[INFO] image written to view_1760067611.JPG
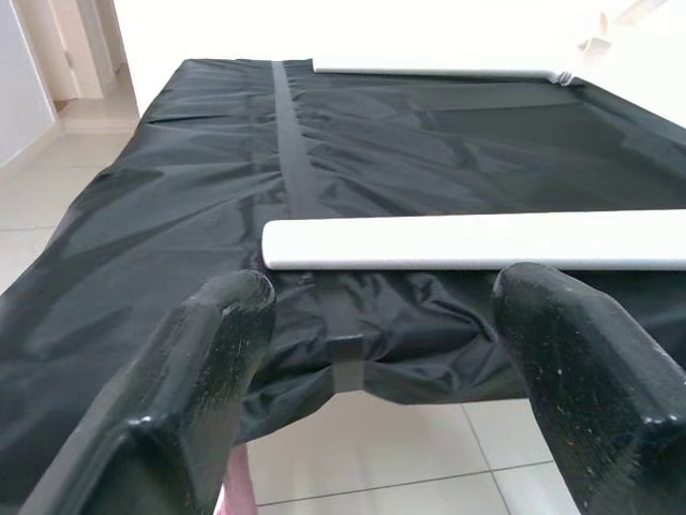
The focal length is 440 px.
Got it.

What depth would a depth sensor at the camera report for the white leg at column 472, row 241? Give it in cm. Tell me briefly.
I'd estimate 20.6 centimeters.
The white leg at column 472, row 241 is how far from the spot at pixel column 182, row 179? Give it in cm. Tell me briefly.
Somewhere around 19.3 centimeters.
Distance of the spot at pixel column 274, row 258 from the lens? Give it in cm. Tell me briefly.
Close to 20.8 centimeters.
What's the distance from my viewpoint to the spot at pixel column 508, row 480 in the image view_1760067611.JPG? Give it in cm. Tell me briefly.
Depth: 82.9 centimeters.
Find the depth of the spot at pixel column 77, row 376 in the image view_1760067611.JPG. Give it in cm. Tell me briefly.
It's about 16.7 centimeters away.
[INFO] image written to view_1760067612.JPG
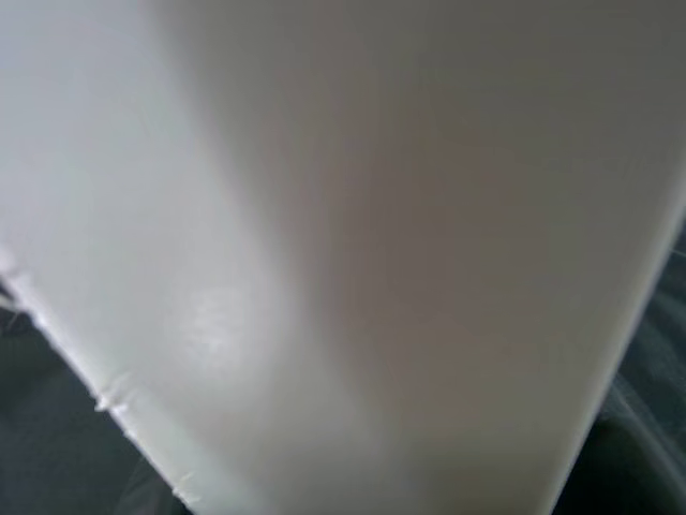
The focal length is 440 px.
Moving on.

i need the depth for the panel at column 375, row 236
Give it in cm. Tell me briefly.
It's roughly 7.3 centimeters from the lens.
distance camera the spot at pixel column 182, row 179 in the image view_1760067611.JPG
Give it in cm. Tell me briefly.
It's about 28.8 centimeters away.
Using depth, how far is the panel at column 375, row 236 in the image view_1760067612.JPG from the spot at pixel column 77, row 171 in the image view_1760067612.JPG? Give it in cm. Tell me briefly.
I'd say 4.8 centimeters.
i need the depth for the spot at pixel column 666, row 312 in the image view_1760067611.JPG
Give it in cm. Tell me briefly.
Somewhere near 18.5 centimeters.
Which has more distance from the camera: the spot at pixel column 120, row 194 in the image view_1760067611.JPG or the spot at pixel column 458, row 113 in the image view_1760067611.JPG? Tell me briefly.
The spot at pixel column 458, row 113 in the image view_1760067611.JPG is more distant.
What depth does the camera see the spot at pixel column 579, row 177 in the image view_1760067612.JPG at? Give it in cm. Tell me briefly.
7.9 centimeters, roughly.
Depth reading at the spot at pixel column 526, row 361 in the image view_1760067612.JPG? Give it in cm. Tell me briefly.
That's 8.8 centimeters.
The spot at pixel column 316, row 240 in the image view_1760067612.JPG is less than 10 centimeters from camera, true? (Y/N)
Y
